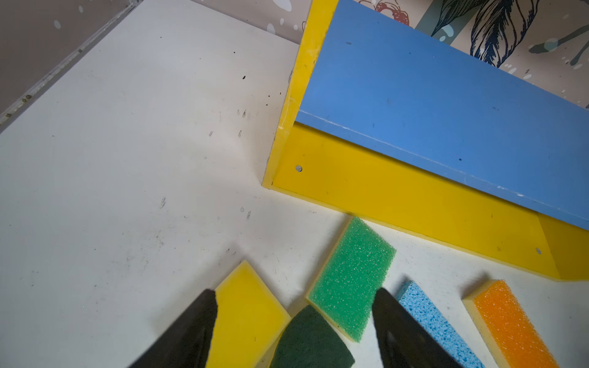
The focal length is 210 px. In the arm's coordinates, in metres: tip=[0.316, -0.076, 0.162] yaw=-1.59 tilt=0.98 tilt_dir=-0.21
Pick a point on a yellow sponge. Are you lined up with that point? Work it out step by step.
Yellow sponge: pixel (248, 311)
Where the gripper would land if lowered vertically: (257, 298)
Gap right in the image ≈ -0.008 m
Gap up in the image ≈ -0.010 m
Image right, in the arm's axes = (cos(yaw), sin(yaw)) = (cos(-1.59), sin(-1.59)) = (-0.019, -1.000)
Image up, in the arm's axes = (-sin(yaw), cos(yaw)) = (1.000, -0.019)
Move = gap right · image right + gap up · image up = -0.008 · (-0.019, -1.000) + (-0.010) · (1.000, -0.019) = (-0.010, 0.008) m
Goal = tip + move = (0.316, -0.076) + (-0.010, 0.008) = (0.306, -0.068) m
Length of the move = √((-0.010)² + 0.008²) = 0.013 m
Lined up (within 0.02 m)? 0.013 < 0.02, so yes
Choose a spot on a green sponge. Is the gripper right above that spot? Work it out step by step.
Green sponge: pixel (350, 280)
Where the gripper would land if lowered vertically: (257, 298)
Gap right in the image ≈ 0.107 m
Gap up in the image ≈ 0.015 m
Image right, in the arm's axes = (cos(yaw), sin(yaw)) = (cos(-1.59), sin(-1.59)) = (-0.019, -1.000)
Image up, in the arm's axes = (-sin(yaw), cos(yaw)) = (1.000, -0.019)
Move = gap right · image right + gap up · image up = 0.107 · (-0.019, -1.000) + 0.015 · (1.000, -0.019) = (0.013, -0.107) m
Goal = tip + move = (0.316, -0.076) + (0.013, -0.107) = (0.329, -0.183) m
Length of the move = √(0.013² + (-0.107)²) = 0.108 m
Lined up (within 0.02 m)? 0.108 ≥ 0.02, so no
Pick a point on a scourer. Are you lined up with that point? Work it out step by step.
Scourer: pixel (310, 341)
Where the gripper would land if lowered vertically: (257, 298)
Gap right in the image ≈ 0.054 m
Gap up in the image ≈ -0.035 m
Image right, in the arm's axes = (cos(yaw), sin(yaw)) = (cos(-1.59), sin(-1.59)) = (-0.019, -1.000)
Image up, in the arm's axes = (-sin(yaw), cos(yaw)) = (1.000, -0.019)
Move = gap right · image right + gap up · image up = 0.054 · (-0.019, -1.000) + (-0.035) · (1.000, -0.019) = (-0.036, -0.053) m
Goal = tip + move = (0.316, -0.076) + (-0.036, -0.053) = (0.280, -0.129) m
Length of the move = √((-0.036)² + (-0.053)²) = 0.064 m
Lined up (within 0.02 m)? 0.064 ≥ 0.02, so no
